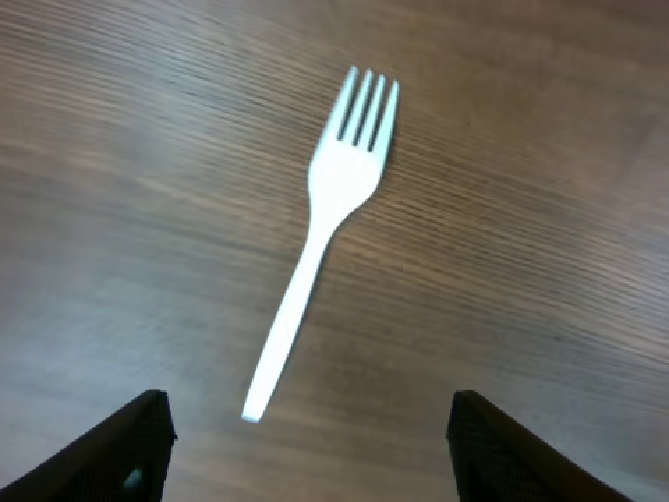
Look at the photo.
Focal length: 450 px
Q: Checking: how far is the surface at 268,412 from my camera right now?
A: about 8.8 inches
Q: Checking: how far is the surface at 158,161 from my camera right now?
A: about 7.4 inches
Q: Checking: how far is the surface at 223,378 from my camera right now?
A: about 8.5 inches
